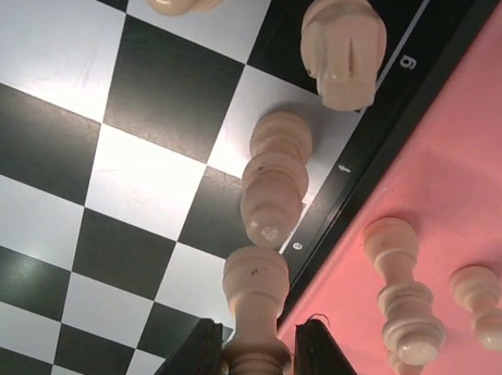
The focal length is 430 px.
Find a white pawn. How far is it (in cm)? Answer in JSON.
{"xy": [475, 285], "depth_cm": 14.5}
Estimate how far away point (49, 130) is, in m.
0.123
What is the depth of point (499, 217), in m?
0.138
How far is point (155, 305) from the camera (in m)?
0.158
